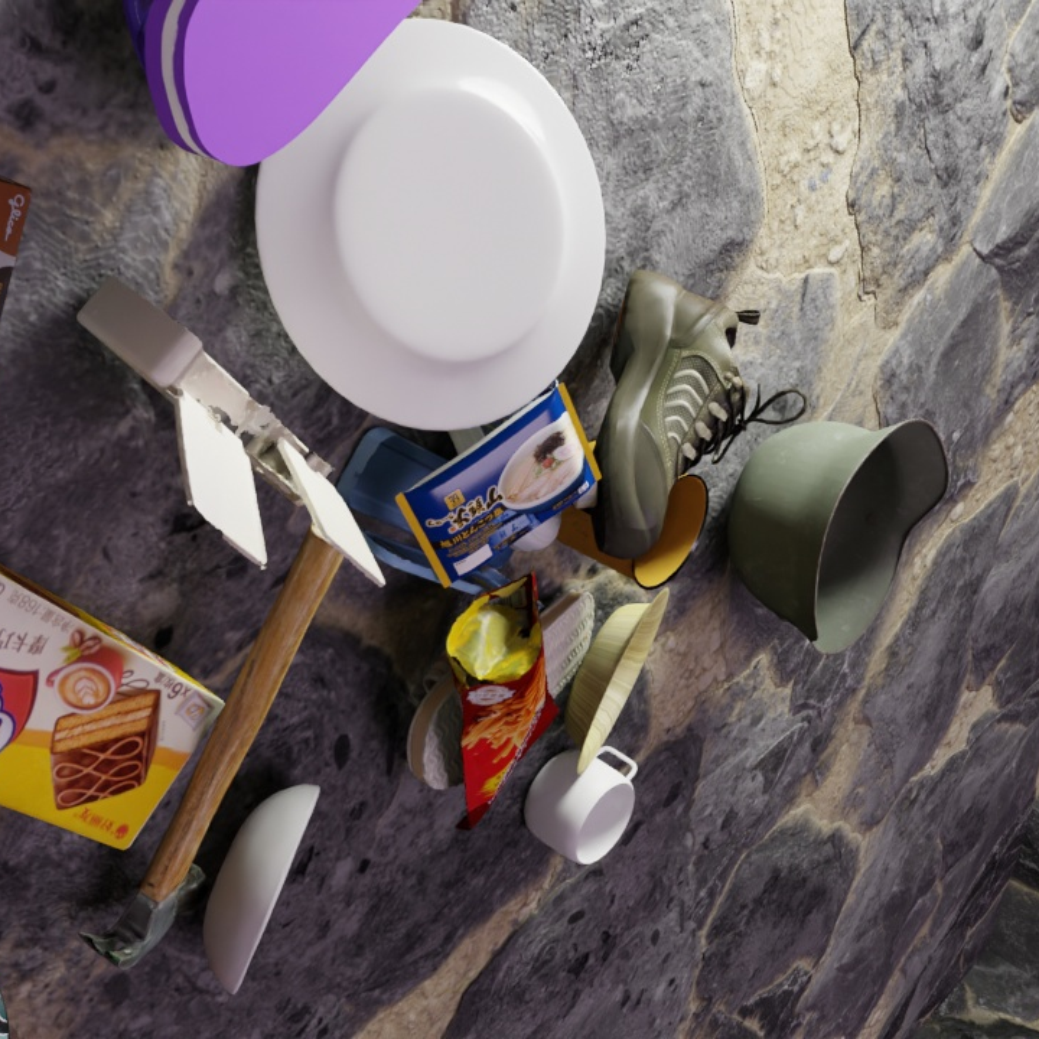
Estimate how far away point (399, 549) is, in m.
0.915
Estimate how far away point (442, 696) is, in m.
1.058
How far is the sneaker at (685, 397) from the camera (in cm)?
99.5
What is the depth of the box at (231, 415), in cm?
69.4
